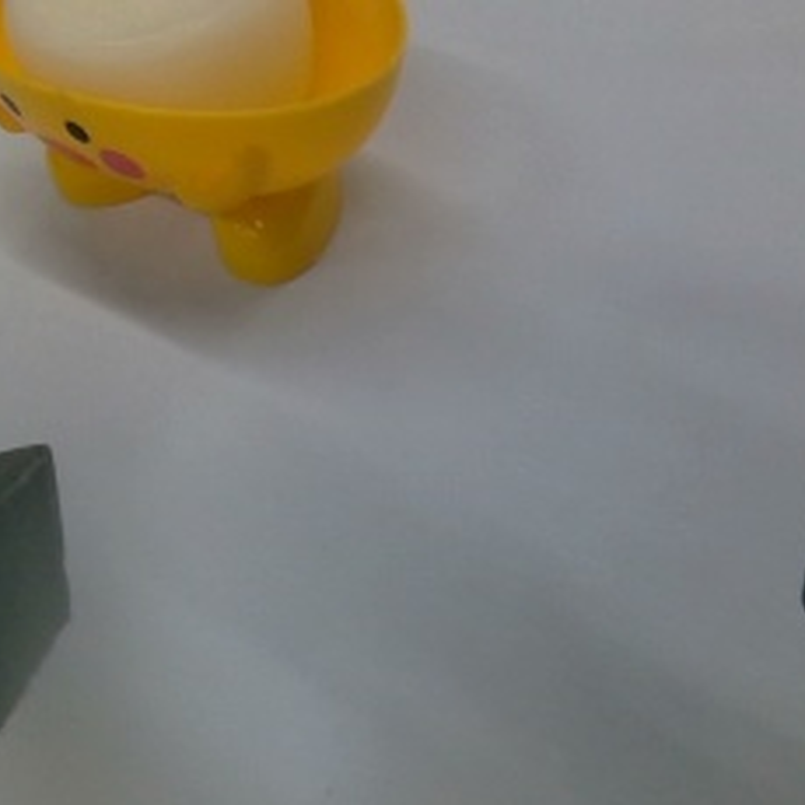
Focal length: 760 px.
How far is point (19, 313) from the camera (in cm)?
19.9
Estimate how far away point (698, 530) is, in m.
0.15
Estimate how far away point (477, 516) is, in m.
0.16
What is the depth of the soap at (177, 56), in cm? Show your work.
Actual size ≈ 6.3 cm
Opposite edges: (19, 56), (309, 56)
Size in the image = 309 − 19 = 290 px
Depth = focal length × actual size / size in the image = 760 × 6.3 / 290 = 16.5 cm
